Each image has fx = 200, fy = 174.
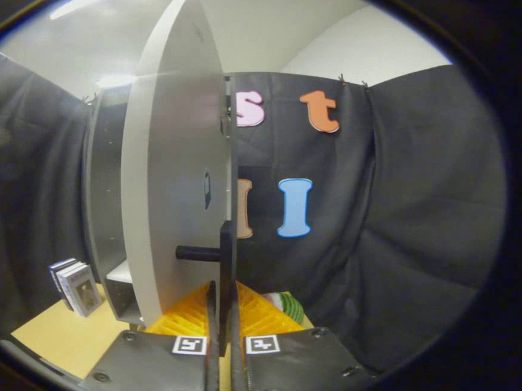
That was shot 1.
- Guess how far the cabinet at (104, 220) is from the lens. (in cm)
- About 41.4 cm
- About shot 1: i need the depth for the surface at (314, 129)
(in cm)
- About 80.4 cm
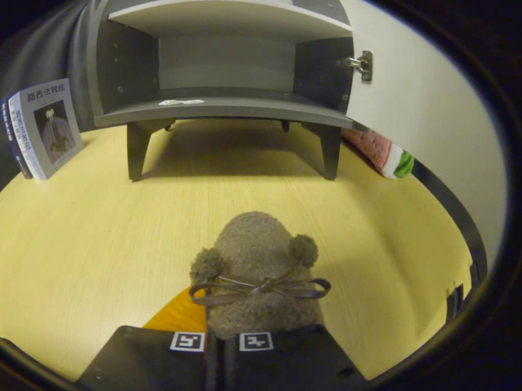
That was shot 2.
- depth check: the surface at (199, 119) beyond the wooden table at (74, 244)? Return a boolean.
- True
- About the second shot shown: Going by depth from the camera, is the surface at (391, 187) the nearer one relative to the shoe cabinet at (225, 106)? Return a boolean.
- False
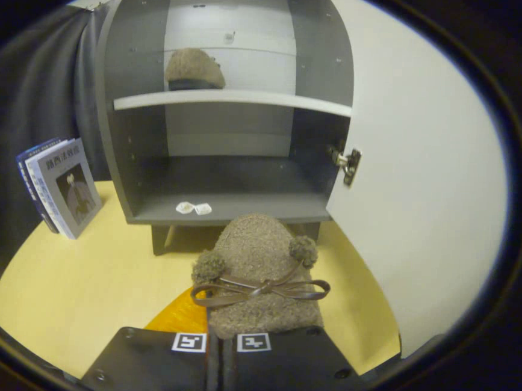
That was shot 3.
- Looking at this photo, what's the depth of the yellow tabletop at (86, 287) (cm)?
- About 22.7 cm
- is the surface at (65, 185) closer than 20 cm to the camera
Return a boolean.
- False
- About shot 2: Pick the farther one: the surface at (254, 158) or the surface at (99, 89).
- The surface at (254, 158)
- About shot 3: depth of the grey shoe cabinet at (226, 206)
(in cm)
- About 32.3 cm
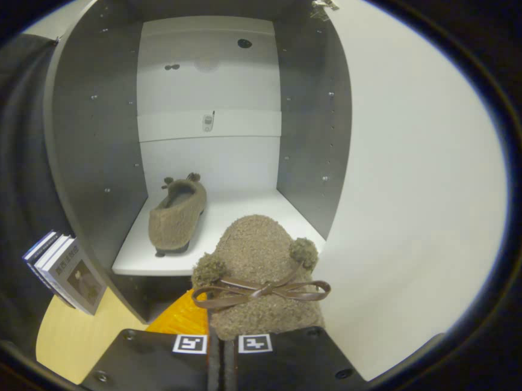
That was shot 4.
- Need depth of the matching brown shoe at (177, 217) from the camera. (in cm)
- About 23.8 cm
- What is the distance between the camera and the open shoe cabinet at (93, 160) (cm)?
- About 18.4 cm
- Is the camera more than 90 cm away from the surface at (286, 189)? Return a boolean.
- False
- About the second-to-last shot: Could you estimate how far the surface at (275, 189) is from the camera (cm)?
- About 39.3 cm
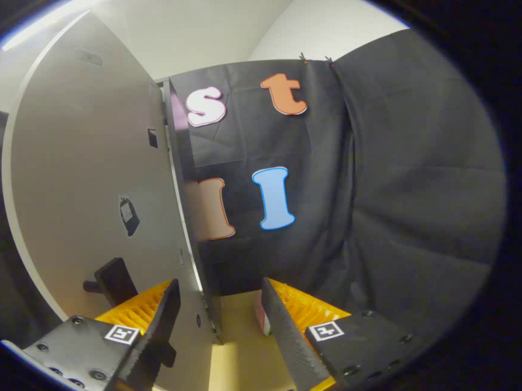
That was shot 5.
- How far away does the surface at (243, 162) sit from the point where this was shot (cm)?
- About 76.8 cm
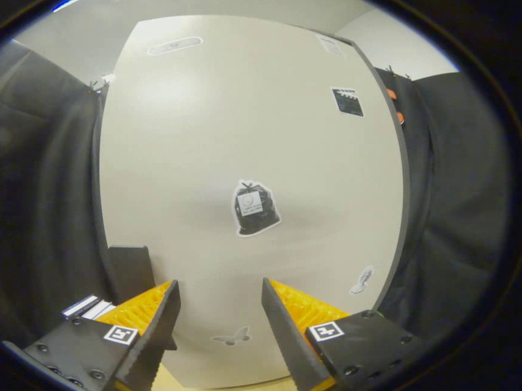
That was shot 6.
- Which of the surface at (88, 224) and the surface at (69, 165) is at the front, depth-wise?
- The surface at (69, 165)
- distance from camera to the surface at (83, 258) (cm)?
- About 57.2 cm
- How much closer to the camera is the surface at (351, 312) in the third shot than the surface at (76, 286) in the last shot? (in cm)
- 21.5 cm
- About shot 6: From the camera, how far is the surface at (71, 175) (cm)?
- About 55.3 cm
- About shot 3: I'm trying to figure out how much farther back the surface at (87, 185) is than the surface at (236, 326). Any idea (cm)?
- About 30.3 cm
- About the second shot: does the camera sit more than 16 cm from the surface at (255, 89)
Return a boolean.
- True
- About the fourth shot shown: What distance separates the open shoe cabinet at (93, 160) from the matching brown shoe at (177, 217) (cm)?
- About 14.8 cm
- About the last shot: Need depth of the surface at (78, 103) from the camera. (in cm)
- About 52.6 cm
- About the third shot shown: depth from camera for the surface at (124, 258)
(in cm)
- About 32.0 cm
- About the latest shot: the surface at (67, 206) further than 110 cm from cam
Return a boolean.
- False
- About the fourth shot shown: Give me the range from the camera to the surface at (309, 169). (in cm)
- About 36.4 cm
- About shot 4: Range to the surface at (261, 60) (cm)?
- About 37.8 cm
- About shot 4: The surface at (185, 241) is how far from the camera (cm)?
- About 25.1 cm
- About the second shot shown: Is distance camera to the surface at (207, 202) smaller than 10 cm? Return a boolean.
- False
